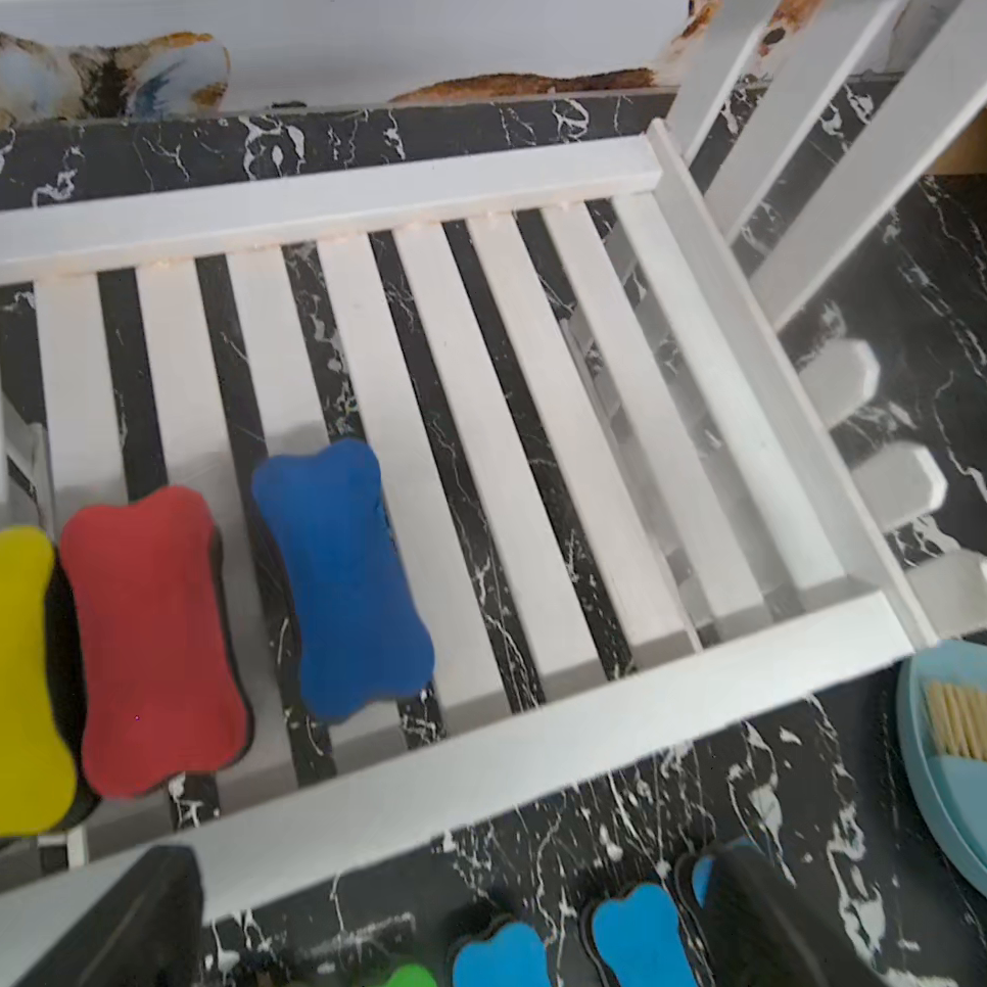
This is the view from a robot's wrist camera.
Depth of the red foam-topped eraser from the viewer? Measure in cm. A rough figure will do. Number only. 16
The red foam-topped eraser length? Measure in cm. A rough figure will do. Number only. 7
